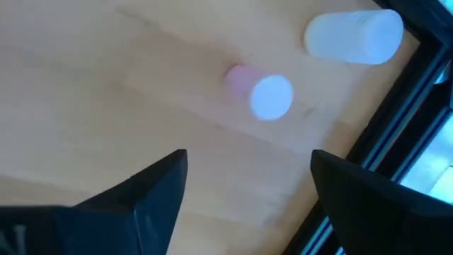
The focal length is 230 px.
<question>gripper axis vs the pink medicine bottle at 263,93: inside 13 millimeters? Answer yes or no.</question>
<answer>No.</answer>
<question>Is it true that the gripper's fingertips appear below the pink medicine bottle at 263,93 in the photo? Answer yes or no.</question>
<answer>Yes.</answer>
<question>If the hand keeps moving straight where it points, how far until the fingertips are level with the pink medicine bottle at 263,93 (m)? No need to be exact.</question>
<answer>Approx. 0.04 meters.</answer>
